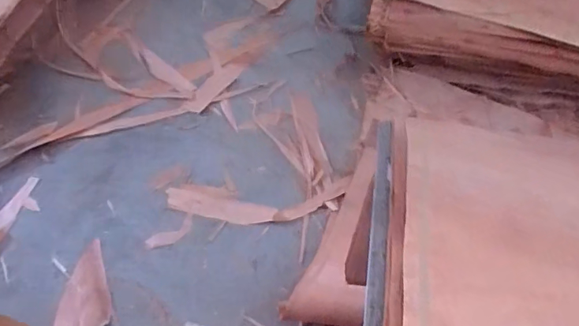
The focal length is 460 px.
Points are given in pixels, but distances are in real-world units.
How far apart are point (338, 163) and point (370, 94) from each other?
38.5 centimetres

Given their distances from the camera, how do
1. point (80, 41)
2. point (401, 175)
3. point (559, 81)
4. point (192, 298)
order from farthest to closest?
point (80, 41)
point (559, 81)
point (192, 298)
point (401, 175)

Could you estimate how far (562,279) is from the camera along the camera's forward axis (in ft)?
1.228

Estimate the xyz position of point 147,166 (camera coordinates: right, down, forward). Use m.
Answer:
(-0.440, 0.012, 1.415)

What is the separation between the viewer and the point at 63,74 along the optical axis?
159.6 cm

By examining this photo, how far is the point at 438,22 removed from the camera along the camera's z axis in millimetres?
1496

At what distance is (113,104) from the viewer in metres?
1.556

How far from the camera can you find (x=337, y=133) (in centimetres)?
147.2

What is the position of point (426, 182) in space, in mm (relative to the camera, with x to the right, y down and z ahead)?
(125, 18, 416)

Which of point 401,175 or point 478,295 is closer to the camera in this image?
point 478,295

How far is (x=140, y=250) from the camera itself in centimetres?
125.5

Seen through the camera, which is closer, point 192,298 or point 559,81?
point 192,298

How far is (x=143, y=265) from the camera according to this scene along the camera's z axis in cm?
123.0

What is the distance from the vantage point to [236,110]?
1.561m

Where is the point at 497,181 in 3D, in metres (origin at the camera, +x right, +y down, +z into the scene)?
(0.192, 0.017, 0.421)

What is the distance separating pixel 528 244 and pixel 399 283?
0.122 metres

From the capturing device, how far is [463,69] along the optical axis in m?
1.556

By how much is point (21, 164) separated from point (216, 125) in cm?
59.7

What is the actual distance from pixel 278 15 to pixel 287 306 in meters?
1.216

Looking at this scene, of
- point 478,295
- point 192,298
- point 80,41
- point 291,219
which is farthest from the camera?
point 80,41

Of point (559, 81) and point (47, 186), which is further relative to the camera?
point (559, 81)

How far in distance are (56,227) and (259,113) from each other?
701 mm

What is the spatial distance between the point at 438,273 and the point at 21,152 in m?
1.389
